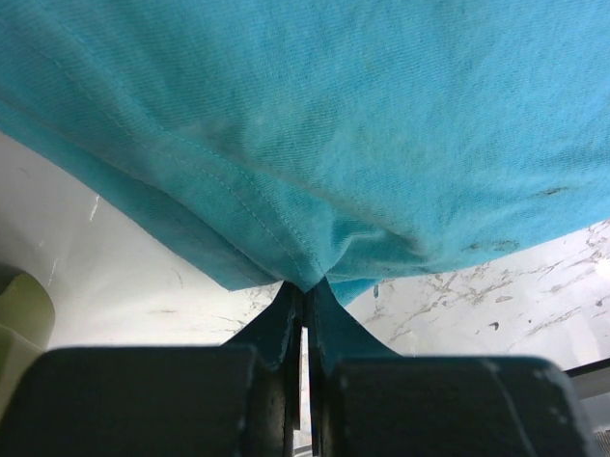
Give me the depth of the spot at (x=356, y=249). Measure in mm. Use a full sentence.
The spot at (x=356, y=249) has a depth from the camera of 134 millimeters.
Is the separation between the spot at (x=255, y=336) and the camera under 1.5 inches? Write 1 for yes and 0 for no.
0
